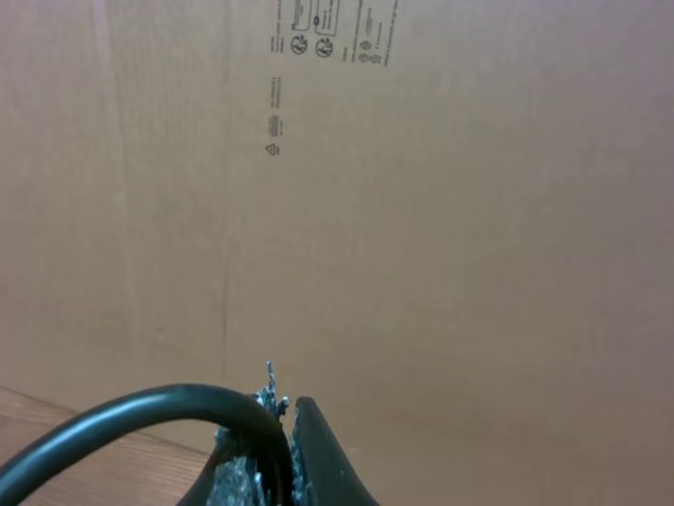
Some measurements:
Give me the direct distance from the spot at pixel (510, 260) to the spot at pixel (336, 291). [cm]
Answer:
Between the spot at pixel (510, 260) and the spot at pixel (336, 291), the distance is 18.4 cm.
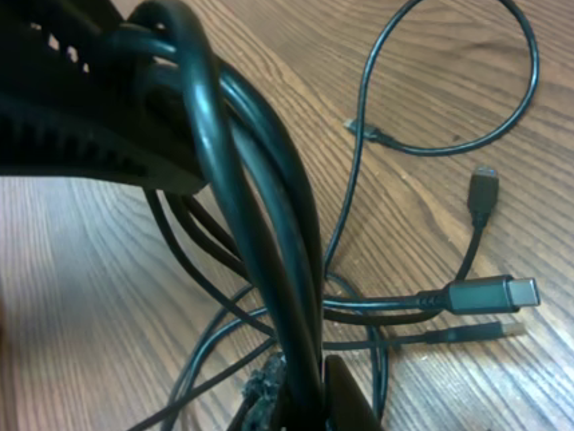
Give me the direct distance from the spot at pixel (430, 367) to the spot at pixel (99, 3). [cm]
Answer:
Between the spot at pixel (430, 367) and the spot at pixel (99, 3), the distance is 21.8 cm.
